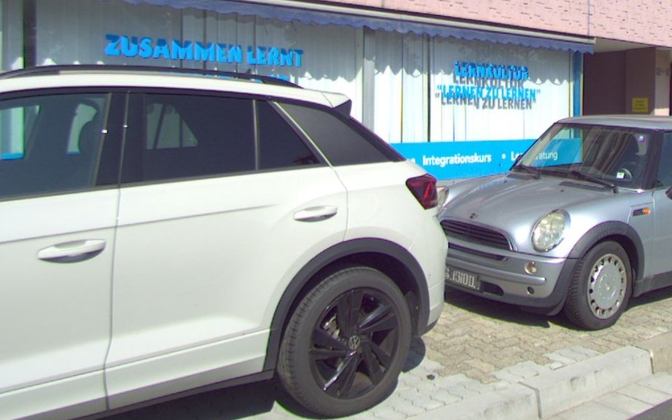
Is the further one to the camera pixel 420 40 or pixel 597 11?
pixel 597 11

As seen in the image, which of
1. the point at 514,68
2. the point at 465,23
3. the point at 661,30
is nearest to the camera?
the point at 465,23

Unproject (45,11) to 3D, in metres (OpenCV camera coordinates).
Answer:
(-2.71, -1.83, 7.06)

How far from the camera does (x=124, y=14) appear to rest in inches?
294

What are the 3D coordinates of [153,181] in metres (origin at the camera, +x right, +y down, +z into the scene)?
(-0.70, -0.12, 2.94)

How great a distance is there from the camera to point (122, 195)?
113 inches

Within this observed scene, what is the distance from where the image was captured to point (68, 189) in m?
2.77

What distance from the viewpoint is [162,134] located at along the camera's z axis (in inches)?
120

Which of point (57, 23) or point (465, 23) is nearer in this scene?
point (57, 23)

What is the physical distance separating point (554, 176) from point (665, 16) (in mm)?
9101

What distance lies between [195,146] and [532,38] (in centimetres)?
821

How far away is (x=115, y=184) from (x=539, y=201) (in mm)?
2960

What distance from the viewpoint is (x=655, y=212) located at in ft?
15.7

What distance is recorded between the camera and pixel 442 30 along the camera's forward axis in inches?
360

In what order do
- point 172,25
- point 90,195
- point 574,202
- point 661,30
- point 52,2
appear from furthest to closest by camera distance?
point 661,30
point 172,25
point 52,2
point 574,202
point 90,195

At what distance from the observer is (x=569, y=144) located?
17.7 ft

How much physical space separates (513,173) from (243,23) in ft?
13.0

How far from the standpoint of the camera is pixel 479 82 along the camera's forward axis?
10188 millimetres

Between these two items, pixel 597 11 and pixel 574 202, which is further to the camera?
pixel 597 11

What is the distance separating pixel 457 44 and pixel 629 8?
13.4 ft

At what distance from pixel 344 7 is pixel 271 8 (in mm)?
944

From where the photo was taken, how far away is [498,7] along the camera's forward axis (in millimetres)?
9856

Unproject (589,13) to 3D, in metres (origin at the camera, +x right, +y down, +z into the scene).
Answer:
(4.21, -3.12, 11.07)
